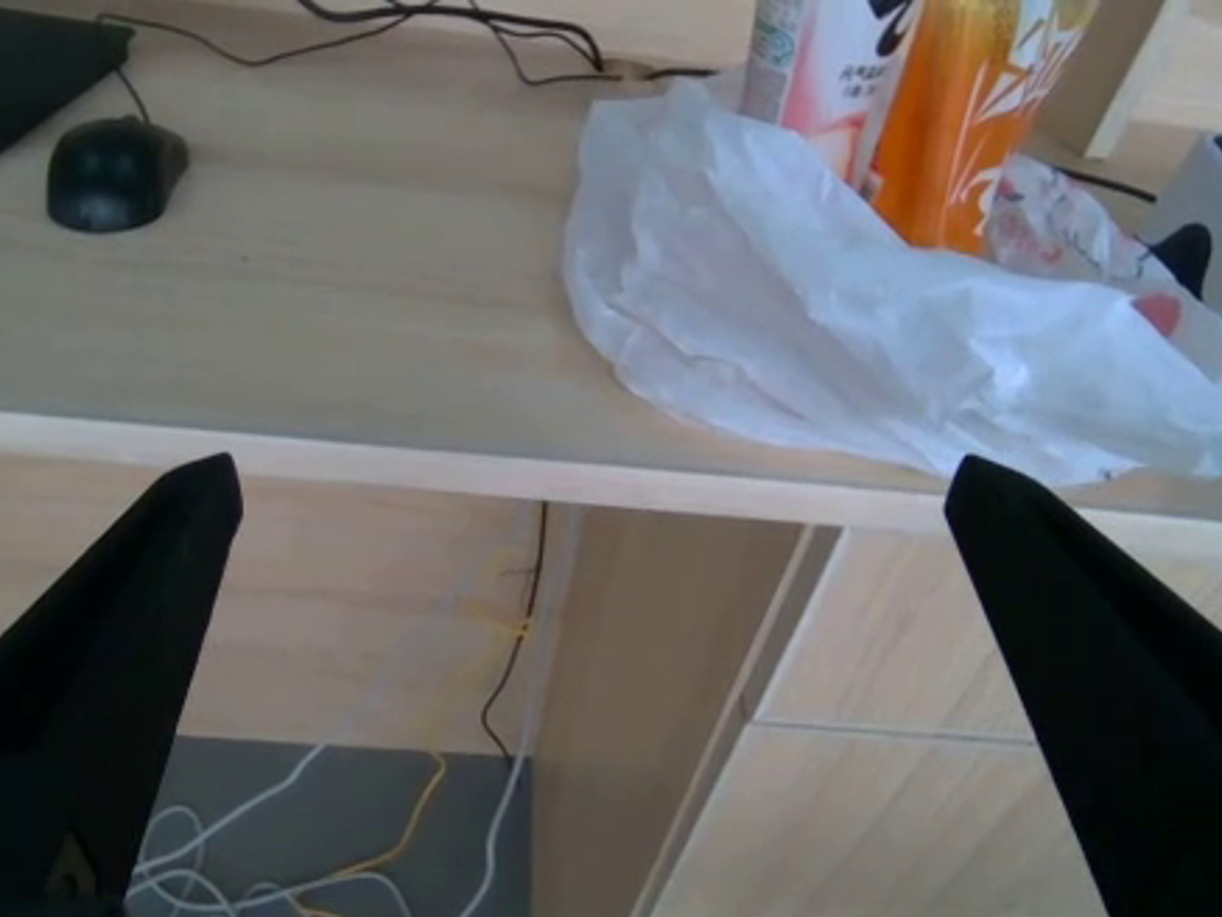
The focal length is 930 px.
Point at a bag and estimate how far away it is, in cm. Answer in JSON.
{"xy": [809, 336], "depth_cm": 31.7}
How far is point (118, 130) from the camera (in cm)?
42.1
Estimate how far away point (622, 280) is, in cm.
37.9
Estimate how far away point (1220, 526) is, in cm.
35.4
